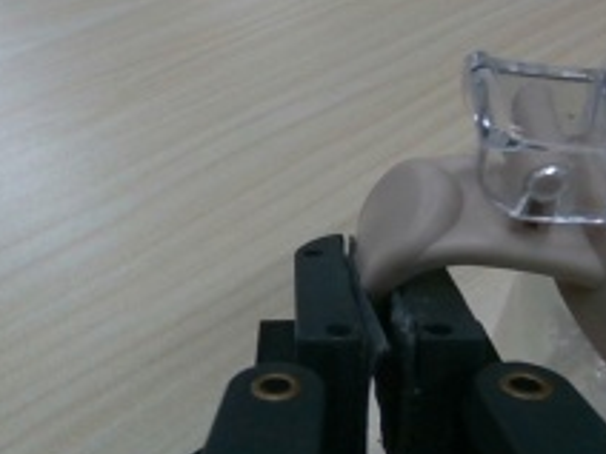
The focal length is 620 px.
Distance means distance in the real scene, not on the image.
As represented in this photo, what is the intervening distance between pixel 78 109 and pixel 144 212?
0.07 metres

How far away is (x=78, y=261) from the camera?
19.7 cm

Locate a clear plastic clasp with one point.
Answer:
(555,135)

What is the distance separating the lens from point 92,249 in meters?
0.20

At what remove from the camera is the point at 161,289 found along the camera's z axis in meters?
0.19

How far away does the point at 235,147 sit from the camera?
0.748ft

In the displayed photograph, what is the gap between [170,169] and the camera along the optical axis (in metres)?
0.22

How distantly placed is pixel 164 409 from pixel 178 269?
0.151ft

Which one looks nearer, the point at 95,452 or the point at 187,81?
the point at 95,452

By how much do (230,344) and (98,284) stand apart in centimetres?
4.8

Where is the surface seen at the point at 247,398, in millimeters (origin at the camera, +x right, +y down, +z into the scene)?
(-6, 20, 70)

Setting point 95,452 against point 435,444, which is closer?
point 435,444

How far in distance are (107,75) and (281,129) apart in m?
0.08

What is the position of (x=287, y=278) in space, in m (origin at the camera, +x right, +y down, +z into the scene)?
(-0.005, 0.016, 0.187)

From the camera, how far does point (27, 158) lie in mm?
231

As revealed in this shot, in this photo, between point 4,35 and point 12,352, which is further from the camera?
point 4,35

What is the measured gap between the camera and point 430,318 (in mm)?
83

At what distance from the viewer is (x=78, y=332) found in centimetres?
17.9
